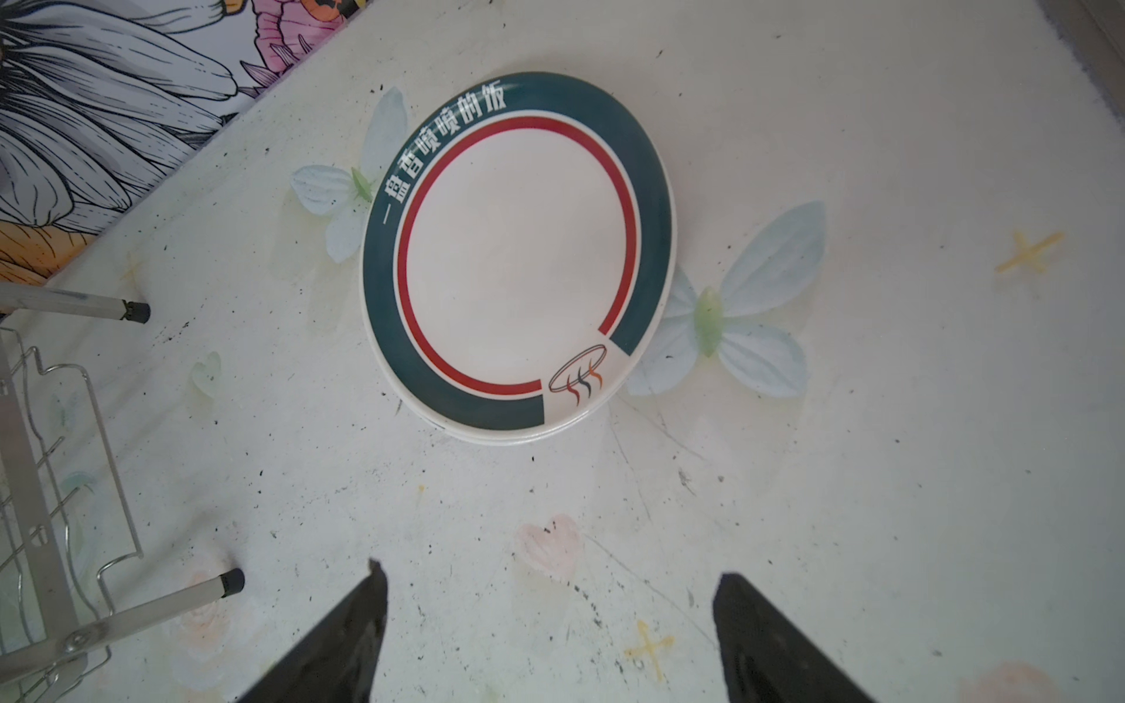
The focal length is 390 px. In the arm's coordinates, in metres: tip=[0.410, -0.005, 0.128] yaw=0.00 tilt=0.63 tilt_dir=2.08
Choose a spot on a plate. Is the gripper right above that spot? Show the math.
Plate: pixel (521, 235)
Where the gripper would land: (622, 492)
Error right in the image: about -0.053 m
Error up in the image: about 0.132 m
Image right, in the arm's axes = (cos(yaw), sin(yaw)) = (cos(0.00), sin(0.00)) = (1.000, 0.000)
Image up, in the arm's axes = (-sin(yaw), cos(yaw)) = (0.000, 1.000)
Move = error right * image right + error up * image up = -0.053 * (1.000, 0.000) + 0.132 * (0.000, 1.000) = (-0.053, 0.132) m
Goal = tip + move = (0.410, -0.005) + (-0.053, 0.132) = (0.357, 0.127) m
Length of the move = sqrt((-0.053)^2 + 0.132^2) = 0.142 m
Lined up (within 0.02 m)? 0.142 >= 0.02, so no
